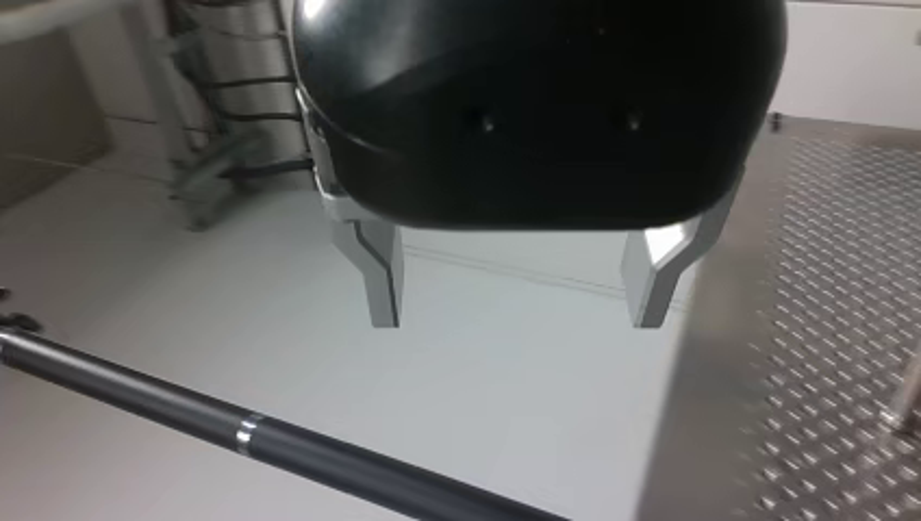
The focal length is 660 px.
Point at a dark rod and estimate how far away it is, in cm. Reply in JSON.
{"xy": [272, 441], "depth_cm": 44.0}
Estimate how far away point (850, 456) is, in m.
0.380
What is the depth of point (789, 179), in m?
0.653
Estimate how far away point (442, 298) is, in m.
1.638
